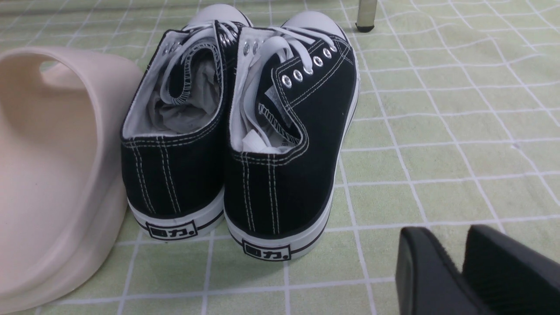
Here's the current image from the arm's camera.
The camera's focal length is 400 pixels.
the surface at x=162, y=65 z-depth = 239 mm.
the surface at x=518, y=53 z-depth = 453 mm.
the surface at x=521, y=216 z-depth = 279 mm.
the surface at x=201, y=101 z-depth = 242 mm.
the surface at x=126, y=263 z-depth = 260 mm.
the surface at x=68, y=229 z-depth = 228 mm.
